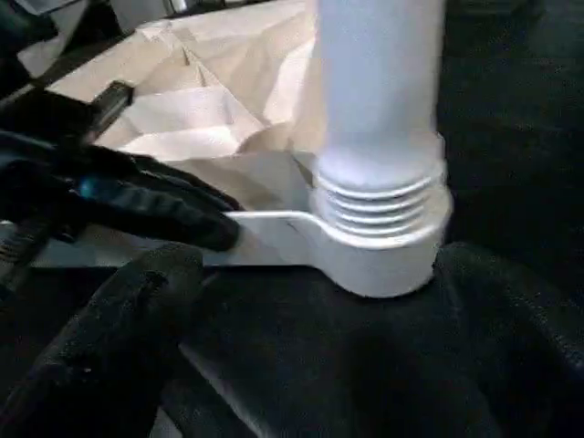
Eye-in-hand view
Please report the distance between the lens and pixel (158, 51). Depth: 0.413m.
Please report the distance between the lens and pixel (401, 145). Depth: 0.137m.
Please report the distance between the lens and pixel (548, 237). Depth: 0.174m.
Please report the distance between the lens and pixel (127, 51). Depth: 0.398m.
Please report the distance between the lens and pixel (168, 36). Depth: 0.428m.
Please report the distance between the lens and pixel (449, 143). Depth: 0.246m.
